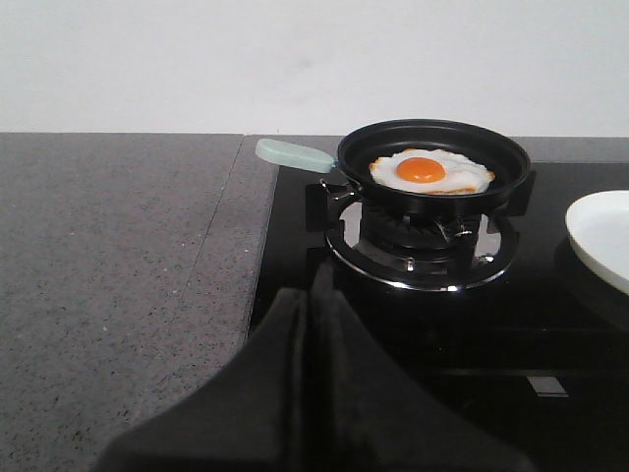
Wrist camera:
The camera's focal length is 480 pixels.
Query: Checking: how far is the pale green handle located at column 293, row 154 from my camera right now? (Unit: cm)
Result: I'd say 36.8 cm.
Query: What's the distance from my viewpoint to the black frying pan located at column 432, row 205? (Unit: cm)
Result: 36.5 cm, roughly.
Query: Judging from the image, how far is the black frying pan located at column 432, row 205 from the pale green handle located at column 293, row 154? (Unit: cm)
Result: The distance is about 11.3 cm.
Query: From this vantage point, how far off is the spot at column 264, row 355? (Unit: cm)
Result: It's 8.1 cm away.
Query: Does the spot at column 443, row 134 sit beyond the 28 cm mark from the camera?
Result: yes
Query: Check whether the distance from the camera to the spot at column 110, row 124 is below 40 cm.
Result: no
